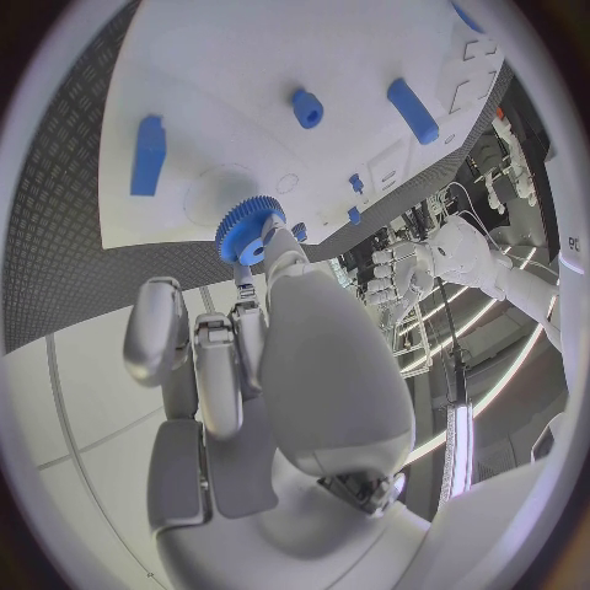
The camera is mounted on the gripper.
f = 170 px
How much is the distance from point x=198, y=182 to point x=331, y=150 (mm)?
110 mm
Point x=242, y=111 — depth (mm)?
66 mm
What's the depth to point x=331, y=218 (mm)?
280 mm
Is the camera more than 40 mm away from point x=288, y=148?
yep
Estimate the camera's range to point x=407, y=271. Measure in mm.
254 mm
